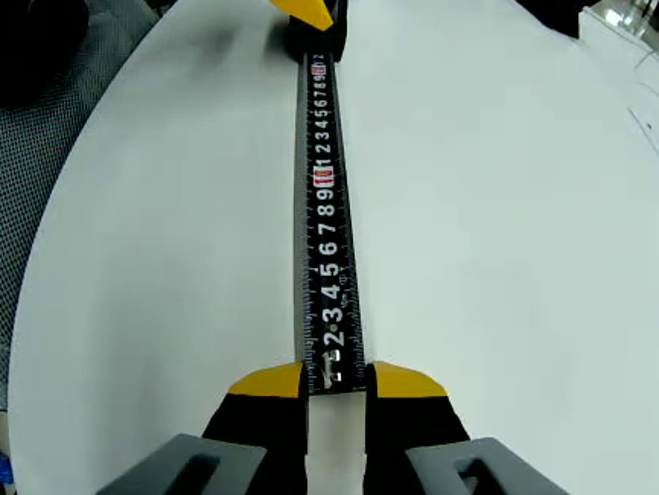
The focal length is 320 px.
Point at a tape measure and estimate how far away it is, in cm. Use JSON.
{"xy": [332, 354], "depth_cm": 11.1}
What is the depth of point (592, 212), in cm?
18.1
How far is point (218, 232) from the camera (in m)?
0.159
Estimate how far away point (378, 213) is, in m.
0.170
